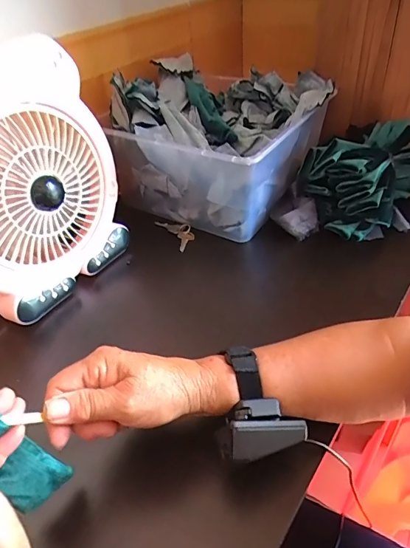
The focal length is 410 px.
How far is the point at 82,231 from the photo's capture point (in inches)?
21.05

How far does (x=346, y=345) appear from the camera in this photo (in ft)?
1.156

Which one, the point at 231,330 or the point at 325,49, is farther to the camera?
the point at 325,49

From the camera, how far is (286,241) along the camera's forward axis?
0.595m

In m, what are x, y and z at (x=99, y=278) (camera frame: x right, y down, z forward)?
(-0.150, 0.006, 0.579)

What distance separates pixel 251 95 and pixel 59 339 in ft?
1.496

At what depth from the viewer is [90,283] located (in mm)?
571

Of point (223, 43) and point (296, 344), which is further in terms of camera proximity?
point (223, 43)

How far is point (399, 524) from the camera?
62.3 centimetres

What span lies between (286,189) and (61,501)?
51.6 cm

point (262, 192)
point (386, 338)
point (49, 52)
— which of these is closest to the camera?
point (386, 338)

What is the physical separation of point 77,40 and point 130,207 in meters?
0.255

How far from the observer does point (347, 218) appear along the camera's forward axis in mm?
586

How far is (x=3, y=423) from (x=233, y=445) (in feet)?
0.524

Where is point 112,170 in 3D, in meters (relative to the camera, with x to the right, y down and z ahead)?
(-0.124, -0.139, 0.549)

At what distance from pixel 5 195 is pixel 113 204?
162mm

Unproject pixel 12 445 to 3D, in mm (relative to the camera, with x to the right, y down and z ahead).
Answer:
(-127, 114, 271)

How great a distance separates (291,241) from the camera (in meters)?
0.594

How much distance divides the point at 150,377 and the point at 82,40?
536 millimetres

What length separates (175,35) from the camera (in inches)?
29.40

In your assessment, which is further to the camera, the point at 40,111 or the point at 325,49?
the point at 325,49

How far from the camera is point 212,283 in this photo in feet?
1.958

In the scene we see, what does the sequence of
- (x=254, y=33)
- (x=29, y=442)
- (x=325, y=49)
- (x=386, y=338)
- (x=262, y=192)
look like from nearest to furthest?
(x=29, y=442) < (x=386, y=338) < (x=262, y=192) < (x=325, y=49) < (x=254, y=33)
